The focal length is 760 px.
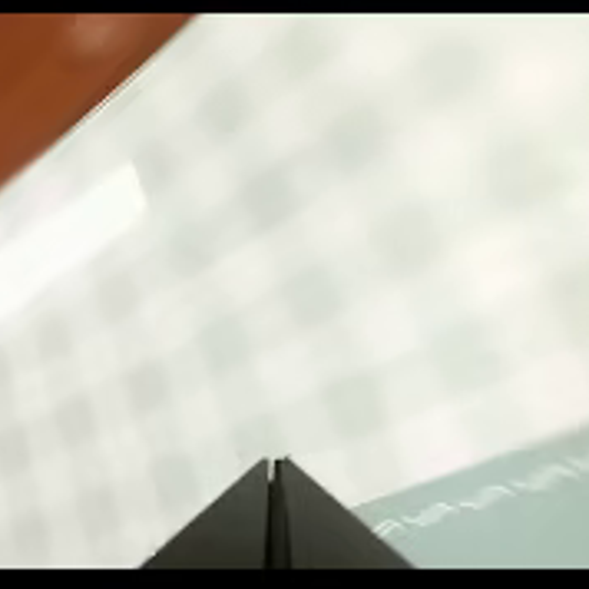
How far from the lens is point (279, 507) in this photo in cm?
16.8

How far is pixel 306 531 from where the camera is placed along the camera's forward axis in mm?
147

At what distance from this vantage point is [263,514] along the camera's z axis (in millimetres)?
157

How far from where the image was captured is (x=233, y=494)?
166mm
